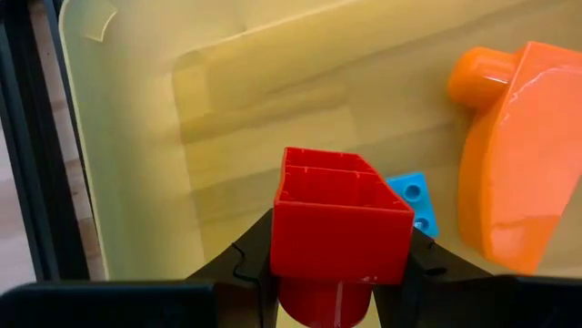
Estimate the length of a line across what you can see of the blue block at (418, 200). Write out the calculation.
Real size ≈ 3.3 cm
Edges: (402, 175), (438, 231)
Apparent size = √((438 − 402)² + (231 − 175)²) = 67 px
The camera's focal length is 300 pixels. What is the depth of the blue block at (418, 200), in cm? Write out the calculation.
Depth = focal length × real size ÷ apparent size = 300 × 3.3 ÷ 67 = 14.8 cm
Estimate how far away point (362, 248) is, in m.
0.070
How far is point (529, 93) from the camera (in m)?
0.125
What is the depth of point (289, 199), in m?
0.080
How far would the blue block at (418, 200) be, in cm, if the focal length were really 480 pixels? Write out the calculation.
Depth = focal length × real size ÷ apparent size = 480 × 3.3 ÷ 67 = 23.6 cm
